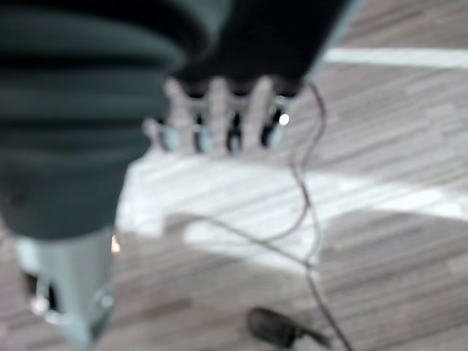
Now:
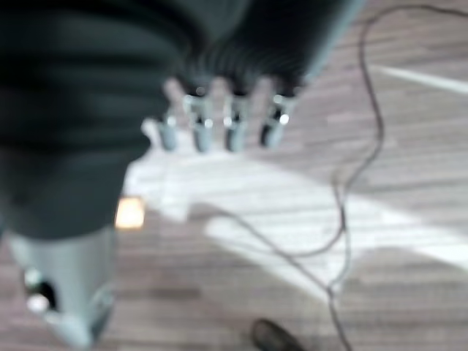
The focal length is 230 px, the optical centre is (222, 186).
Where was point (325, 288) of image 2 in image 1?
[304, 263]
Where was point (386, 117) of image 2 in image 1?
[325, 96]
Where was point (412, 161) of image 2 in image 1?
[354, 130]
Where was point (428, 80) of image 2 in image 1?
[352, 55]
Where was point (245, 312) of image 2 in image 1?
[237, 307]
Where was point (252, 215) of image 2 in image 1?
[224, 212]
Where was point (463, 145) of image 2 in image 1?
[395, 106]
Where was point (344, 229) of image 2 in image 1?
[309, 204]
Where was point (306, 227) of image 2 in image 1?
[275, 212]
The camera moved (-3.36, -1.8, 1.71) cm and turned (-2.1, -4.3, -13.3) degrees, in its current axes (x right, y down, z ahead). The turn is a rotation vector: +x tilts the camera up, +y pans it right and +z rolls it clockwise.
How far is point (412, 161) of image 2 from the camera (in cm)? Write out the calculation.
Same point in image 1: (354, 130)
Lens distortion: small
Without the rotation = (354, 130) rotated by (2.1, 4.3, 13.3) degrees = (390, 154)
Parallax in x = 390 - 412 = -22 px
Pixels from centre = 390 - 222 = 168 px
Depth = (focal length * move right - pixels from centre * move ahead) / parallax = (230 * (-3.36) - 168 * 1.71) / (-22) = (-772.8 - 287.28) / (-22) = -1060.08 / (-22) = 48.2 cm
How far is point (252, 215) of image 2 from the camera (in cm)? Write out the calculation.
Same point in image 1: (224, 212)
Lens distortion: small
Without the rotation = (224, 212) rotated by (2.1, 4.3, 13.3) degrees = (236, 205)
Parallax in x = 236 - 252 = -16 px
Pixels from centre = 236 - 222 = 14 px
Depth = (focal length * move right - pixels from centre * move ahead) / parallax = (230 * (-3.36) - 14 * 1.71) / (-16) = (-772.8 - 23.94) / (-16) = -796.74 / (-16) = 49.8 cm
